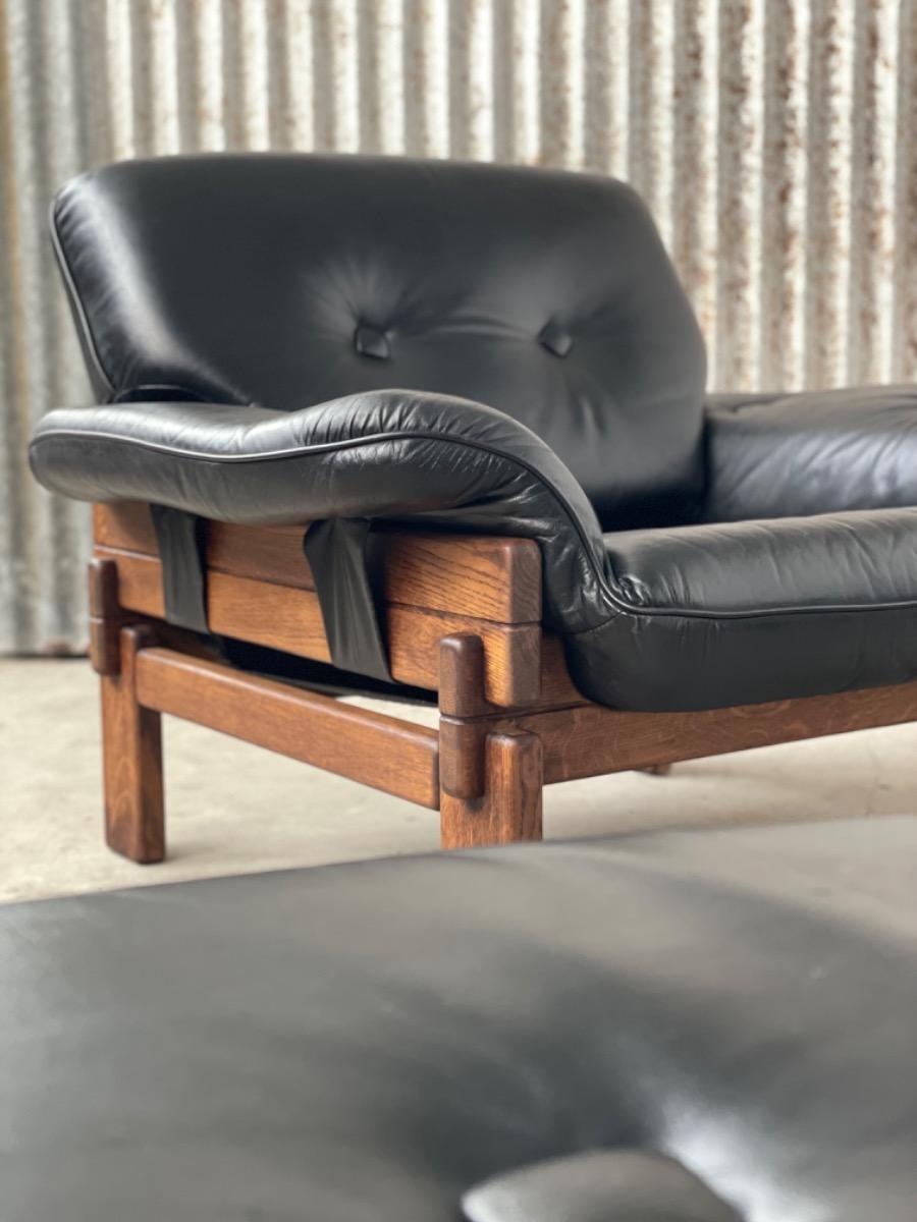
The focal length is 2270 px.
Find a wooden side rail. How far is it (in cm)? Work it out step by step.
Pixel: (293, 723)
Edge pixels: (135, 667), (438, 772)
Span in pixels = √((438 - 135)² + (772 - 667)²) = 321 px
True span ≈ 33.0 cm
Distance from the camera = focal length · true span / span in pixels = 2270 · 33.0 / 321 = 233.4 cm
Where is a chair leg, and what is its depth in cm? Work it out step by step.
Pixel: (132, 762)
Edge pixels: (122, 629), (142, 864)
Span in pixels = √((142 - 122)² + (864 - 629)²) = 236 px
True span ≈ 27.4 cm
Distance from the camera = focal length · true span / span in pixels = 2270 · 27.4 / 236 = 263.6 cm
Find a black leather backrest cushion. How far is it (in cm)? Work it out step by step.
Pixel: (401, 300)
Edge pixels: (54, 222), (699, 365)
Span in pixels = √((699 - 54)² + (365 - 222)²) = 661 px
True span ≈ 78.8 cm
Distance from the camera = focal length · true span / span in pixels = 2270 · 78.8 / 661 = 270.6 cm
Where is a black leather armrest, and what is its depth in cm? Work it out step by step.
Pixel: (338, 473)
Edge pixels: (41, 429), (593, 512)
Span in pixels = √((593 - 41)² + (512 - 429)²) = 558 px
True span ≈ 50.7 cm
Distance from the camera = focal length · true span / span in pixels = 2270 · 50.7 / 558 = 206.3 cm
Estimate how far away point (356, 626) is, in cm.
219.8
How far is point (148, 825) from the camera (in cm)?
261.1
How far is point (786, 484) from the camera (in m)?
2.698
